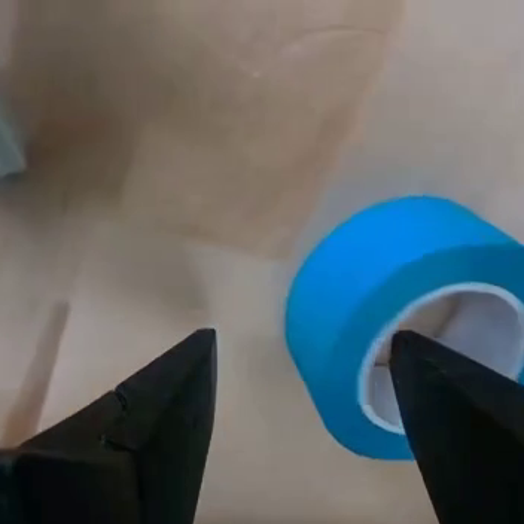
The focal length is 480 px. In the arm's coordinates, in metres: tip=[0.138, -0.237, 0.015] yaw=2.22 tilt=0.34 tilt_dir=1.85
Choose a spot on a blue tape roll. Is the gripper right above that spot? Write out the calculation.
Blue tape roll: pixel (413, 247)
Going straight down, the gripper lands at: (304, 356)
Error right in the image ≈ 0.018 m
Error up in the image ≈ 0.027 m
Image right, in the arm's axes = (cos(yaw), sin(yaw)) = (cos(2.22), sin(2.22)) = (-0.605, 0.797)
Image up, in the arm's axes = (-sin(yaw), cos(yaw)) = (-0.797, -0.605)
Move = error right × image right + error up × image up = 0.018 × (-0.605, 0.797) + 0.027 × (-0.797, -0.605) = (-0.032, -0.002) m
Goal = tip + move = (0.138, -0.237) + (-0.032, -0.002) = (0.106, -0.239) m
Distance to move = √((-0.032)² + (-0.002)²) = 0.032 m
Lined up (within 0.02 m)? 0.032 ≥ 0.02, so no
